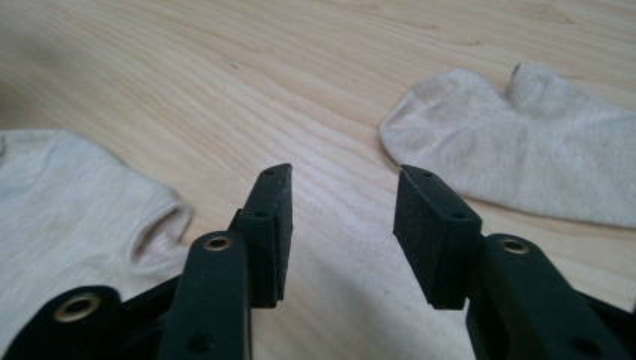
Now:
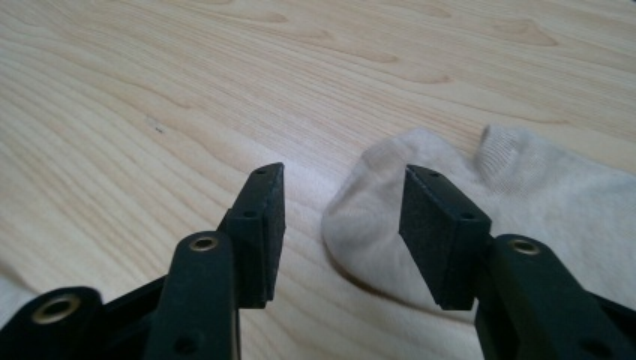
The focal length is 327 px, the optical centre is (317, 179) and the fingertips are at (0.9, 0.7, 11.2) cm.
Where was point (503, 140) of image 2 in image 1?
[531, 74]
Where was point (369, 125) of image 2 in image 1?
[414, 71]
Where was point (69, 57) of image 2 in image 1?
[153, 12]
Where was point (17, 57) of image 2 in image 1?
[108, 10]
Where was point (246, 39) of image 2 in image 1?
[305, 6]
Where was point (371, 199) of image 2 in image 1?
[418, 119]
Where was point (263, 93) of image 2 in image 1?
[322, 45]
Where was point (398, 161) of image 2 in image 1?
[440, 93]
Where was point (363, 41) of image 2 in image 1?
[406, 13]
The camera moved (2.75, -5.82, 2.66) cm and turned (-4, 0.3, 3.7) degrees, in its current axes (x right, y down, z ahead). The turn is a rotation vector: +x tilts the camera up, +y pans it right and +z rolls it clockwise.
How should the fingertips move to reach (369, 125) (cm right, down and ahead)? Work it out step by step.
Match in image 1: (414, 71)
Lens distortion: small
Without the rotation = (414, 71) rotated by (4, -0.3, -3.7) degrees = (407, 39)
Disparity in y = 39 − 125 = -86 px
Pixels from centre = 39 − 179 = -140 px
Depth = (focal length × move down − pixels from centre × move ahead) ÷ disparity = (327 × (-5.82) − (-140) × 2.66) ÷ (-86) = (-1903.14 − (-372.4)) ÷ (-86) = -1530.74 ÷ (-86) = 17.8 cm
Right of the camera = (x − centre x) × depth ÷ focal length = (369 − 317) × 17.8 ÷ 327 = 2.8 cm
Down from the camera = (y − centre y) × depth ÷ focal length = (125 − 179) × 17.8 ÷ 327 = -2.9 cm
From the fingertips = (right, down, depth) − fingertips = (2.8, -2.9, 17.8) − (0.9, 0.7, 11.2) = (1.9, -3.6, 6.6) cm
Would closing now pinch that exact spot? no
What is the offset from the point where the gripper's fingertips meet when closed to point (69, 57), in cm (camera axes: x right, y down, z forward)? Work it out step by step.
Match in image 1: (153, 12)
Lens distortion: small
Without the rotation = (153, 12) rotated by (4, -0.3, -3.7) degrees = (133, -7)
Disparity in x = 133 − 69 = 64 px
Pixels from centre = 133 − 317 = -184 px
Depth = (focal length × move right − pixels from centre × move ahead) ÷ disparity = (327 × 2.75 − (-184) × 2.66) ÷ 64 = (899.25 − (-489.44)) ÷ 64 = 1388.69 ÷ 64 = 21.7 cm
Right of the camera ≈ -16.6 cm
Down from the camera ≈ -8.2 cm
From the fingertips = (right, down, depth) − fingertips = (-16.6, -8.2, 21.7) − (0.9, 0.7, 11.2) = (-17.5, -8.9, 10.5) cm
Would closing now pinch that exact spot? no
